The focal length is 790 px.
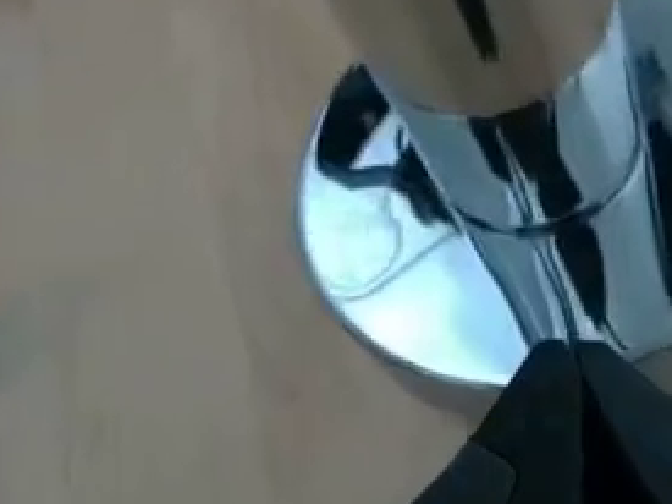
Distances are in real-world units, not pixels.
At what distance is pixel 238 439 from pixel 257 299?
30 millimetres

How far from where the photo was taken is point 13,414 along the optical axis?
0.190m

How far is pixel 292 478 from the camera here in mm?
152

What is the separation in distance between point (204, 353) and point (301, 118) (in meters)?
0.062

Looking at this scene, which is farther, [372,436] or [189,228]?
[189,228]

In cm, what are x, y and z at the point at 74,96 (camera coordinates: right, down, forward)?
(-7.2, -4.4, 24.3)

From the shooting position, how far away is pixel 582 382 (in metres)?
0.087

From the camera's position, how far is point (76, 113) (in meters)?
0.239

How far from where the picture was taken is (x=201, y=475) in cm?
16.1

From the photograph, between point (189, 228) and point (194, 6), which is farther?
point (194, 6)

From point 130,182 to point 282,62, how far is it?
0.049m

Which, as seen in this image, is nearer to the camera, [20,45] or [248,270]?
[248,270]

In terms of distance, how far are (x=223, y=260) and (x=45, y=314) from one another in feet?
0.151

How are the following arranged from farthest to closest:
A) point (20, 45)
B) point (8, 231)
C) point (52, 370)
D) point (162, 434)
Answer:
point (20, 45)
point (8, 231)
point (52, 370)
point (162, 434)

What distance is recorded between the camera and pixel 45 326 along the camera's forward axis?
0.656ft

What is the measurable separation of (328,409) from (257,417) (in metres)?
0.015

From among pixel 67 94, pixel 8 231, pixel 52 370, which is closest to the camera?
pixel 52 370

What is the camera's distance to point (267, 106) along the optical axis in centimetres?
20.8

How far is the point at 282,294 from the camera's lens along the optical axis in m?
0.175

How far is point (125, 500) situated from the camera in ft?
0.543

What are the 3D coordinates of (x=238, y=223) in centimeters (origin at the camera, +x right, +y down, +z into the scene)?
(-2.1, -0.7, 19.1)

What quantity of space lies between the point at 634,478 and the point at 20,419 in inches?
5.99

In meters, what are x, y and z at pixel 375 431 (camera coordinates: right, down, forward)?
(0.008, 0.033, 0.149)
